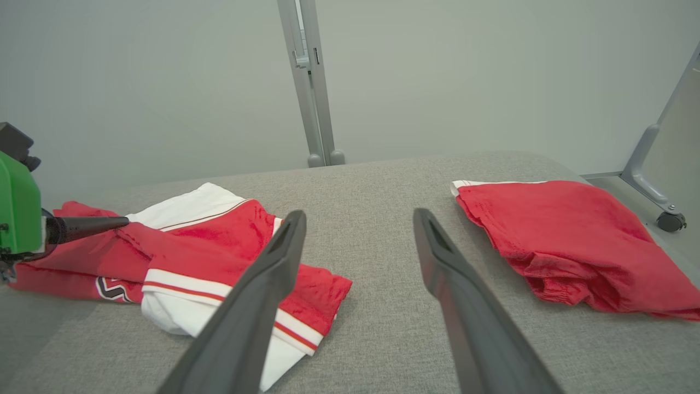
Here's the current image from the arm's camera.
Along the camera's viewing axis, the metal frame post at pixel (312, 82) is 631 millimeters out.
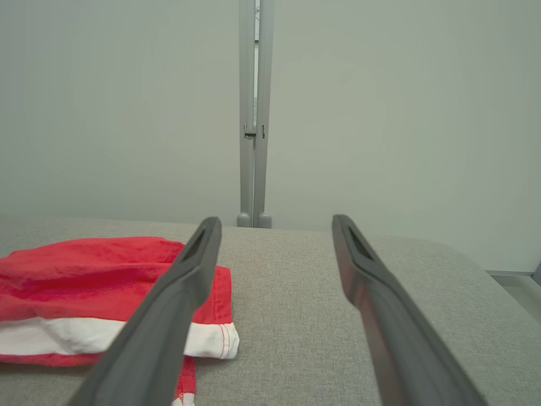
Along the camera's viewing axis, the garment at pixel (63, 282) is 258 millimeters out.
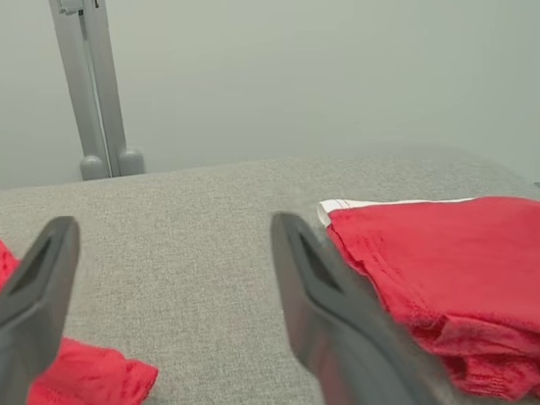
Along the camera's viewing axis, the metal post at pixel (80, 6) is 605 millimeters out.
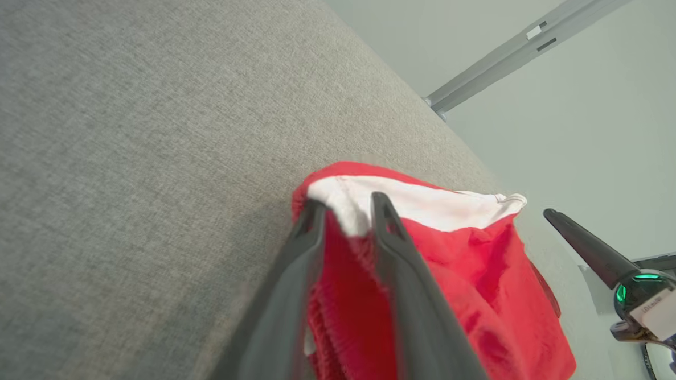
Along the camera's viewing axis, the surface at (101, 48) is 117 millimeters out.
